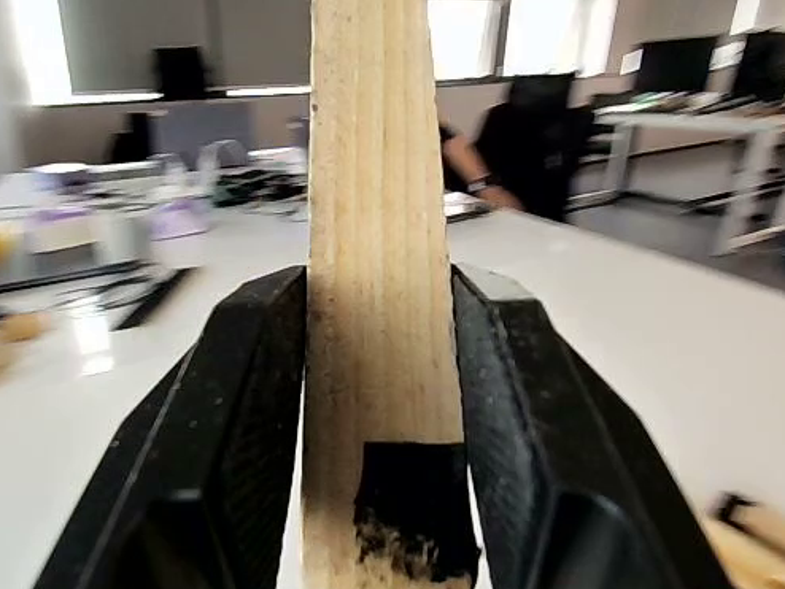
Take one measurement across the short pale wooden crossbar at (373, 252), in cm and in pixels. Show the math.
Actual size ≈ 2.8 cm
Endpoints: (308, 256), (446, 248)
Apparent size = √((446 - 308)² + (256 - 248)²) = 138 px
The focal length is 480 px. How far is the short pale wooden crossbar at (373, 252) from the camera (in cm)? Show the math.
Depth = focal length × actual size / apparent size = 480 × 2.8 / 138 = 9.7 cm
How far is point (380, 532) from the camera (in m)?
0.080
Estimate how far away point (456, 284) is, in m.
0.090
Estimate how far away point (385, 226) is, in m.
0.097
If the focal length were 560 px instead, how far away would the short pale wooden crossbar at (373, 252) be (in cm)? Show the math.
Depth = focal length × actual size / apparent size = 560 × 2.8 / 138 = 11.4 cm
